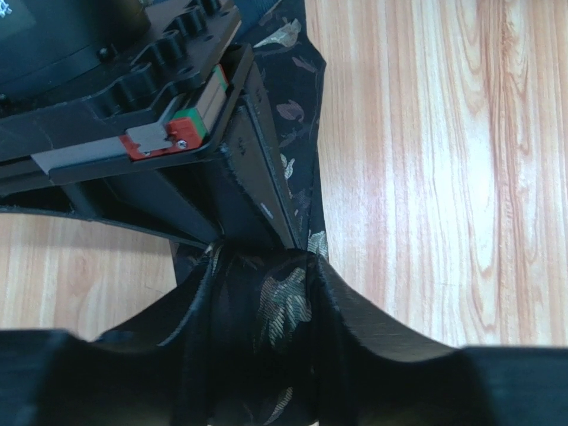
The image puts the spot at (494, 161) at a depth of 18.4 centimetres.
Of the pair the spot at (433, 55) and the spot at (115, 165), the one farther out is the spot at (433, 55).
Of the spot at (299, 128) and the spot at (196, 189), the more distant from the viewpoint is the spot at (299, 128).
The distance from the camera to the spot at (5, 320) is 17.3 centimetres.
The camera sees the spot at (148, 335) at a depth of 7.4 centimetres.
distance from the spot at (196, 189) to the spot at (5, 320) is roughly 12.6 centimetres
